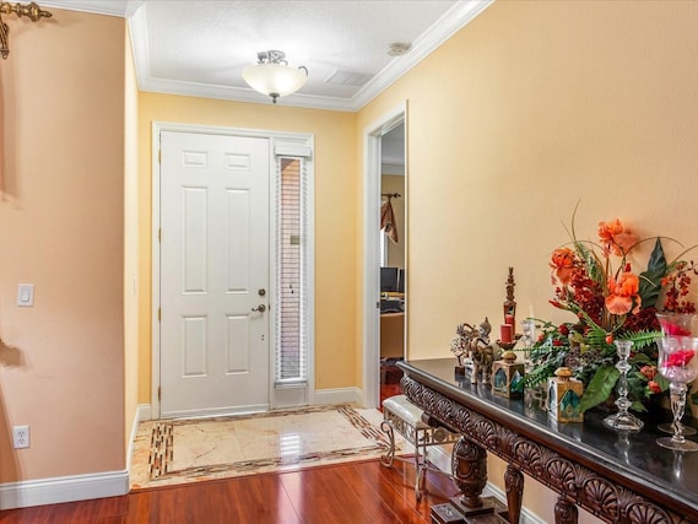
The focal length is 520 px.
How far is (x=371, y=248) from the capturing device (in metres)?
4.42

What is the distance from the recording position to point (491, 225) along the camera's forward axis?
2.70 metres

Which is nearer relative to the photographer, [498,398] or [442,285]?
[498,398]

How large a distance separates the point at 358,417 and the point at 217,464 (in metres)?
1.30

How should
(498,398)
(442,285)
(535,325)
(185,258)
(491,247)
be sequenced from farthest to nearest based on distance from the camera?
(185,258) → (442,285) → (491,247) → (535,325) → (498,398)

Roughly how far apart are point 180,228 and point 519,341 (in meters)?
2.85

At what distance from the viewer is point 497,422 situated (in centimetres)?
175

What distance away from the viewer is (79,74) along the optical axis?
2.77 metres

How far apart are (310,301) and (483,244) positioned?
213cm

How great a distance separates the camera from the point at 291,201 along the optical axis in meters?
4.55

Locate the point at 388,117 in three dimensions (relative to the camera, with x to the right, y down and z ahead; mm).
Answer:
(299, -1103, 3969)

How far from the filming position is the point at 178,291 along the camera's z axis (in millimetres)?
4219

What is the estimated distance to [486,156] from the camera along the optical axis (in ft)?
9.01

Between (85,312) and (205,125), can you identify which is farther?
(205,125)

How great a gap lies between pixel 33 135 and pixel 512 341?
8.44 feet

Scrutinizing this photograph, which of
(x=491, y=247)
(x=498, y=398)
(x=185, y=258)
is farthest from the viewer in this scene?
(x=185, y=258)

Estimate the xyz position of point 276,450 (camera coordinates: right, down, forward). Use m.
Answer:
(-0.48, 1.27, 3.50)

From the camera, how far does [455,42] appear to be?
9.93 feet

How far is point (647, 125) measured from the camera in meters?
1.81

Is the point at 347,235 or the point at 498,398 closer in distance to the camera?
the point at 498,398

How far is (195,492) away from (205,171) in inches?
97.5

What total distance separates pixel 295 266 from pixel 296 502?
7.17ft

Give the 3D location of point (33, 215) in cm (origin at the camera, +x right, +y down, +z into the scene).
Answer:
(-163, -24, 271)
